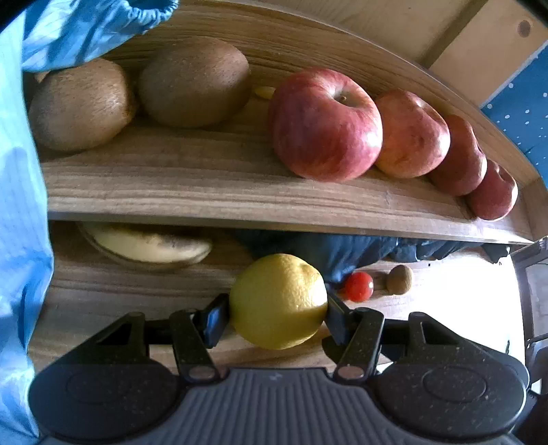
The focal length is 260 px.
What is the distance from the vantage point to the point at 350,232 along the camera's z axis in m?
0.15

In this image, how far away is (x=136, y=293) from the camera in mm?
151

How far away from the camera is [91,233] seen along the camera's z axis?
131 millimetres

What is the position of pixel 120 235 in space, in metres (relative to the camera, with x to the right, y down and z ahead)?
(-0.095, -0.001, 0.134)

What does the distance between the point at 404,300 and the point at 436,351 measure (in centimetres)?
17.6

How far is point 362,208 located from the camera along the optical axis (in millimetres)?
152

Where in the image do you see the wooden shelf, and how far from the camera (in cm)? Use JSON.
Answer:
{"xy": [219, 202], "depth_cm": 12.4}

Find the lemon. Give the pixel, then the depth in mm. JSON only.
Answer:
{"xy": [278, 301], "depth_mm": 119}

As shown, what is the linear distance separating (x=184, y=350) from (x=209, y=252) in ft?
0.37

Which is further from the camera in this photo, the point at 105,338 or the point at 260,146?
the point at 260,146

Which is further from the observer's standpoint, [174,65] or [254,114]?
[254,114]

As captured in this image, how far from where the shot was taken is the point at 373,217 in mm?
153

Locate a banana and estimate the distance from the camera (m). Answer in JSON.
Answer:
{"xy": [147, 245], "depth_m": 0.141}

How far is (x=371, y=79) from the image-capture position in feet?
0.49

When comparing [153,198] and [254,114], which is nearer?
[153,198]

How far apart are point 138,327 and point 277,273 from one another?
0.229 ft

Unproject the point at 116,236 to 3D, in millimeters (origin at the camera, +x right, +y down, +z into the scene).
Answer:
(-98, -1, 134)

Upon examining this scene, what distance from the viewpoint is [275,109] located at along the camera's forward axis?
0.363 feet

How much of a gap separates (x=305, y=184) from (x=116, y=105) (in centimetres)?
11.3

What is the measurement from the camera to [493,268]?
298 mm
